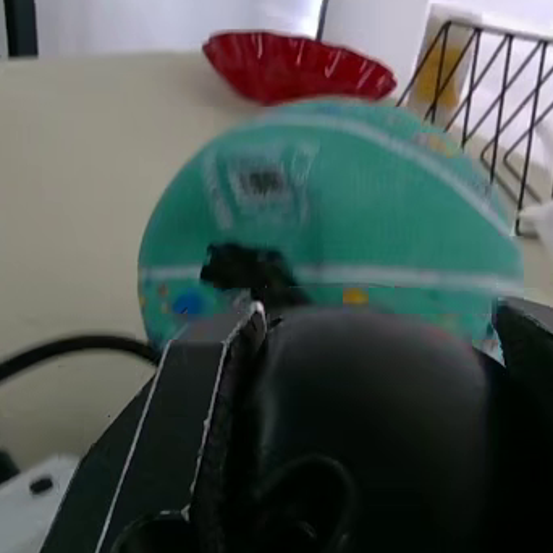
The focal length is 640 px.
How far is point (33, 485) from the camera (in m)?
0.164
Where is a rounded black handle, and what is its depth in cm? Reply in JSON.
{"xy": [372, 466], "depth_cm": 6.6}
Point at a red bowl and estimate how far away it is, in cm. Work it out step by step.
Pixel: (293, 63)
Edges: (214, 68), (390, 68)
Apparent span = 390 - 214 = 176 px
Actual span ≈ 23.1 cm
Depth = focal length · actual span / apparent span = 640 · 23.1 / 176 = 84.0 cm
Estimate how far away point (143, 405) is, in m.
0.067
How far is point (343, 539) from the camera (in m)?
0.063
